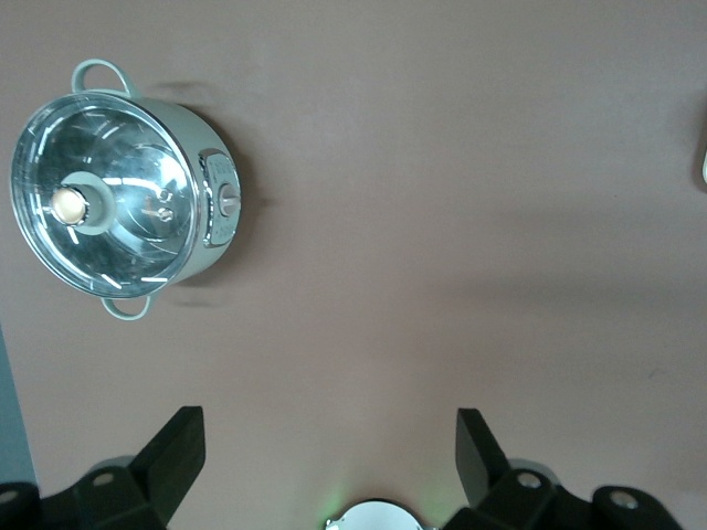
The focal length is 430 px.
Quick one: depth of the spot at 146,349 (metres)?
Somewhere near 0.697m.
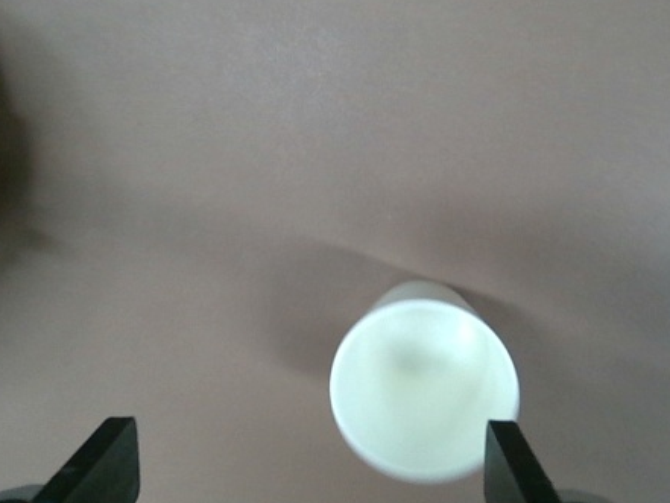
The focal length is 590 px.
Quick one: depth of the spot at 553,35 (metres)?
Somewhere near 0.286m.
